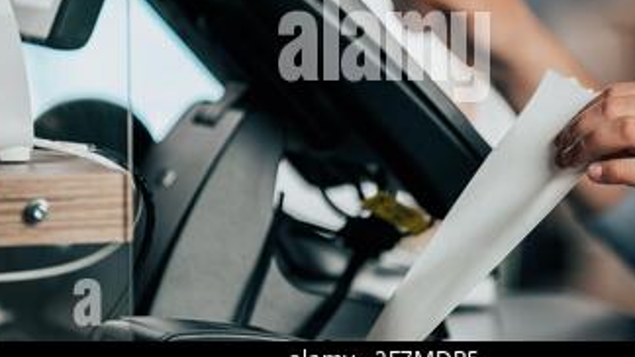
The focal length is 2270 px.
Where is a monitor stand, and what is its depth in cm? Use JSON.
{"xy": [224, 224], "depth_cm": 161.2}
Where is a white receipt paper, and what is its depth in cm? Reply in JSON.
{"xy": [488, 214], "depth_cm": 151.9}
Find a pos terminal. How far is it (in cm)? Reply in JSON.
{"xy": [257, 112], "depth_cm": 164.3}
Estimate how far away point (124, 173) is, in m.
1.538
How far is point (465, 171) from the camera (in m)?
1.564
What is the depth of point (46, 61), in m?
1.535
